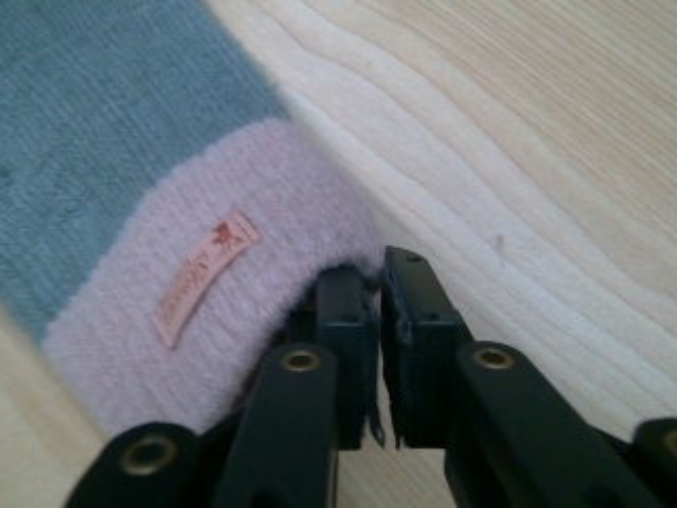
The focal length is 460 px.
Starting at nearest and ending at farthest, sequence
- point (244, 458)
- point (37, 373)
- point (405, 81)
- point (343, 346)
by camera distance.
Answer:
point (244, 458) < point (343, 346) < point (37, 373) < point (405, 81)

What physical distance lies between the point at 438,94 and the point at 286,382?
126mm

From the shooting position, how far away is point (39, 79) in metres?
0.137

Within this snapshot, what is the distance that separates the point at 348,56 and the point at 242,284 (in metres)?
0.107

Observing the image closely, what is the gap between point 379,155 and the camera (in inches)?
6.01

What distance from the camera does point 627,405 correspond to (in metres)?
0.134

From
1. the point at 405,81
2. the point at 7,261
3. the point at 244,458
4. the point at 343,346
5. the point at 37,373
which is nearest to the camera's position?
the point at 244,458

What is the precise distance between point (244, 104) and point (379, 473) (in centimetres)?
11.6

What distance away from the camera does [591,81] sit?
0.522 ft

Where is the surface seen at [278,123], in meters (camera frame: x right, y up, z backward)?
(-0.017, 0.037, -0.130)

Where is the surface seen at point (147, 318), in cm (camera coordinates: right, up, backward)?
(-4.0, -1.4, -9.6)

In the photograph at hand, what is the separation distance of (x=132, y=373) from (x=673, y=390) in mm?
147

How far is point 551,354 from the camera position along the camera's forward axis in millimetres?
137

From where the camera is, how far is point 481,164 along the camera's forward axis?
5.98 inches

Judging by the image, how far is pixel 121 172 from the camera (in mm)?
123

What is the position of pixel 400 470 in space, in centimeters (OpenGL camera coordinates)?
(1.7, -6.1, -12.9)

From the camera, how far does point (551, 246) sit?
0.145 meters

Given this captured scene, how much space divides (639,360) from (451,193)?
0.243ft

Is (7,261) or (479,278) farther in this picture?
(479,278)

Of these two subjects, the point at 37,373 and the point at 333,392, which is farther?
the point at 37,373

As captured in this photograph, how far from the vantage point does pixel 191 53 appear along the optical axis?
14.9 centimetres

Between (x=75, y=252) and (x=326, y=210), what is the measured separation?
64mm
